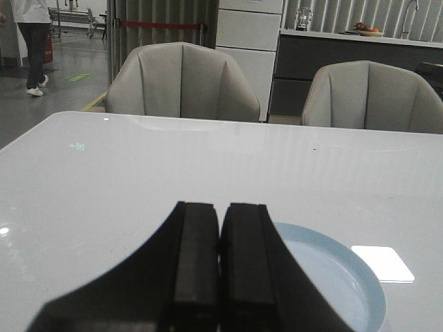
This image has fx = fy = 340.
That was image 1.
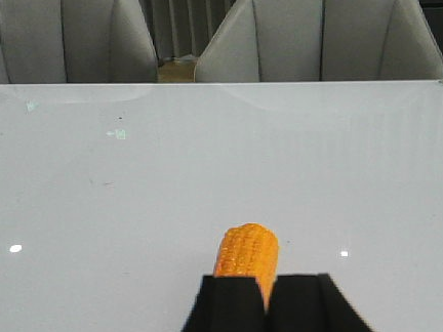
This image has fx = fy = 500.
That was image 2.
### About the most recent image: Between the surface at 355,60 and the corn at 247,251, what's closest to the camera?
corn at 247,251

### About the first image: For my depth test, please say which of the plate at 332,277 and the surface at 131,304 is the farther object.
plate at 332,277

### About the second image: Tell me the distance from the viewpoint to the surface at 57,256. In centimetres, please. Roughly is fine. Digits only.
46

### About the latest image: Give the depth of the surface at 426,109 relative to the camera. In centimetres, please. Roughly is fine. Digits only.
72

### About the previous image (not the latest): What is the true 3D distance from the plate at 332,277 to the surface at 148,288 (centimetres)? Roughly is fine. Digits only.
36

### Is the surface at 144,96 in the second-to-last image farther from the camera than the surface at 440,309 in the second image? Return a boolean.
True

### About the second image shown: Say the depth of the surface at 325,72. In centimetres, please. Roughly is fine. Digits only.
103

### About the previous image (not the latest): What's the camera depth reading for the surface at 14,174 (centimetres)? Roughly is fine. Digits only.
54

